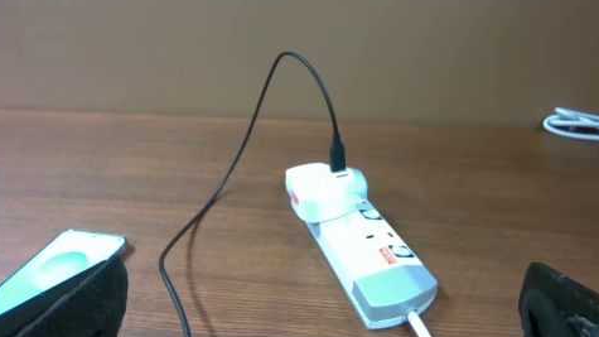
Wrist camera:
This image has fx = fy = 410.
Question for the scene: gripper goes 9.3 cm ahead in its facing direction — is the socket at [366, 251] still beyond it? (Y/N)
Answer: Y
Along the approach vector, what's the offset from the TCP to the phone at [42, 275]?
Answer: The remaining forward travel before the fingers are even with the phone at [42, 275] is 18.2 cm.
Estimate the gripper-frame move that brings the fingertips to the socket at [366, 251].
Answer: The fingertips will meet the socket at [366, 251] after a gripper-frame move of 3.4 cm to the right, 16.2 cm down and 19.8 cm forward.
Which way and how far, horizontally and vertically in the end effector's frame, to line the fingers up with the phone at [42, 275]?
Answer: To line the gripper up with the phone at [42, 275] in its own frame, it should move 23.5 cm to the left and 17.7 cm down.
